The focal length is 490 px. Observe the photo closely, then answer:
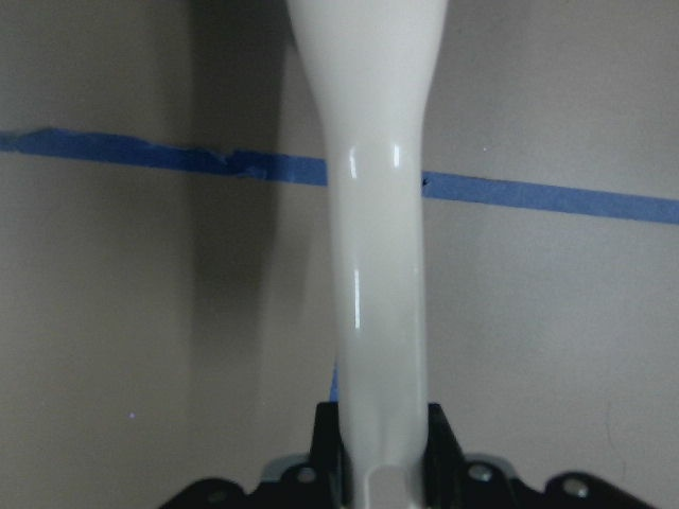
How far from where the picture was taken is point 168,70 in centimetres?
15.7

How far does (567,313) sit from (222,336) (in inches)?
5.71

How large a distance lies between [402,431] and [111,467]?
16.5 cm

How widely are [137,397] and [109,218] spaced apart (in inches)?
3.18

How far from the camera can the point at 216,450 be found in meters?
0.226

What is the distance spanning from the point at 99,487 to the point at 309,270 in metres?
0.149

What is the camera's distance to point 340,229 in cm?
11.7

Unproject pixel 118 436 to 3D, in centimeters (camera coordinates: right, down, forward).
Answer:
(-9.8, 8.0, 21.7)

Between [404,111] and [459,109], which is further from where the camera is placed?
[459,109]

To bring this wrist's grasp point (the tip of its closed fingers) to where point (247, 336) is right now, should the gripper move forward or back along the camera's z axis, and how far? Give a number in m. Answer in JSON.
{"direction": "forward", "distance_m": 0.041}

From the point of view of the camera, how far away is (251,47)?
156 millimetres

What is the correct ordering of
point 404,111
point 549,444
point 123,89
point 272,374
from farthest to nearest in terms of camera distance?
point 549,444 → point 272,374 → point 123,89 → point 404,111

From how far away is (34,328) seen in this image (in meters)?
0.191

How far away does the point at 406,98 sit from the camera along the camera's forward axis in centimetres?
11.3

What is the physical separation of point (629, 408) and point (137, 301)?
0.753 ft

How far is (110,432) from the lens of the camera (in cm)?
21.6

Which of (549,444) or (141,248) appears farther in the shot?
(549,444)

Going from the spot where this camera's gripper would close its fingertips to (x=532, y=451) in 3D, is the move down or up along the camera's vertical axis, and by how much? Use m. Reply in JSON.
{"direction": "down", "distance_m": 0.039}

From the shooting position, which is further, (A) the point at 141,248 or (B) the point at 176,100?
(A) the point at 141,248

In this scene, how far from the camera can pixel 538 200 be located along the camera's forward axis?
7.34 inches

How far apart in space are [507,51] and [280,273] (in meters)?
0.112

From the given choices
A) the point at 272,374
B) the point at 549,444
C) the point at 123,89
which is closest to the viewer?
the point at 123,89

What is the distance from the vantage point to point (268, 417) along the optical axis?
22.0 centimetres

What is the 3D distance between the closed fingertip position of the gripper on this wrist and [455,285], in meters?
0.069

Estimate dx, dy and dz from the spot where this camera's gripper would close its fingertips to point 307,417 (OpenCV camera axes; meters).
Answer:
(-0.027, 0.015, 0.062)

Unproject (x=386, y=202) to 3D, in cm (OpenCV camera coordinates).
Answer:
(1.1, -1.3, 11.5)

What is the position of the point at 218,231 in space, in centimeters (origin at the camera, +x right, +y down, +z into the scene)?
(-4.5, -0.9, 18.1)
